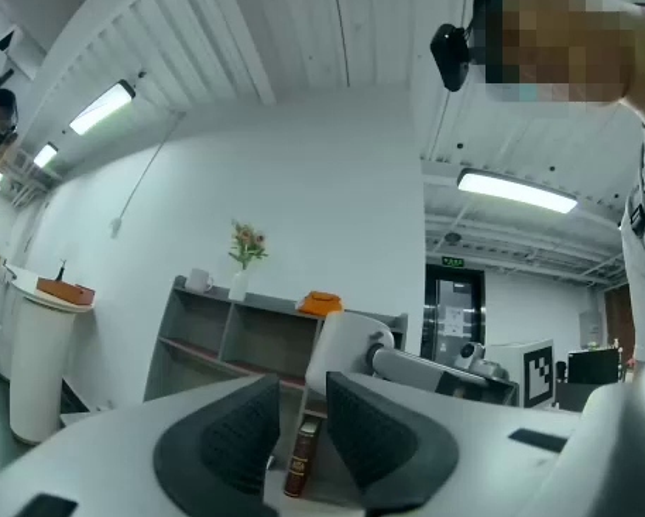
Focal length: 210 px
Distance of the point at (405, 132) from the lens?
approximately 1.08 m
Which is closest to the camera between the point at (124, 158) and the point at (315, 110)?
the point at (315, 110)
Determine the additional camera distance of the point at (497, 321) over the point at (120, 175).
approximately 1.23 m
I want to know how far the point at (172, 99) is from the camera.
approximately 1.58 m
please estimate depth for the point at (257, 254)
approximately 0.80 m
